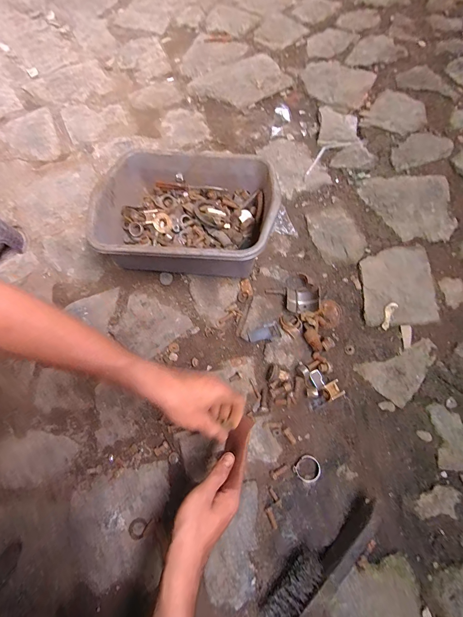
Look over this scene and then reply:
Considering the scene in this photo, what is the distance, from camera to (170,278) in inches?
23.72

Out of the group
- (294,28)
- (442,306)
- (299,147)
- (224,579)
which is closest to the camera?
(224,579)

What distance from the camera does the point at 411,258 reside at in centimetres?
58.9

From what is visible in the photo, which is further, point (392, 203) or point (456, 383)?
point (392, 203)

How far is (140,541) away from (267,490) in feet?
0.686

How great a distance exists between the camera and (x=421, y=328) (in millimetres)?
543

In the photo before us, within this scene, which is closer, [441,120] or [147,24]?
[441,120]

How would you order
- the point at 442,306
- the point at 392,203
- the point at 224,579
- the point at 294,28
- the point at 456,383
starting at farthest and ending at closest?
1. the point at 294,28
2. the point at 392,203
3. the point at 442,306
4. the point at 456,383
5. the point at 224,579

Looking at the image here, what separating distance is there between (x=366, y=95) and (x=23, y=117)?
970mm

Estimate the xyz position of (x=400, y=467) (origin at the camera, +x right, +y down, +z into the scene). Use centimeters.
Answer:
(27.8, 26.2, 46.5)

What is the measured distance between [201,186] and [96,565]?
2.289 ft

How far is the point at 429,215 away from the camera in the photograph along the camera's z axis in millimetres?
624

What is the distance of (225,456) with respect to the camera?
1.166 feet

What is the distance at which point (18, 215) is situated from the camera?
67.5cm

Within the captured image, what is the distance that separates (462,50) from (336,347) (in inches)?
39.06

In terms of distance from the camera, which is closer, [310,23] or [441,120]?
[441,120]

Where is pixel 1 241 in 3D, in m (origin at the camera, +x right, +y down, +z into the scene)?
(-0.480, -0.140, 0.588)

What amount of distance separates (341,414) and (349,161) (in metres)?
0.598

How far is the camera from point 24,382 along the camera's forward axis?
52.9cm

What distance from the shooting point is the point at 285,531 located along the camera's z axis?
438mm

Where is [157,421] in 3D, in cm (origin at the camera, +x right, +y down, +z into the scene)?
(-13.3, 20.4, 51.0)

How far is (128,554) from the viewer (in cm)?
42.9

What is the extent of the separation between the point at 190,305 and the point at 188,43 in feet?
3.076
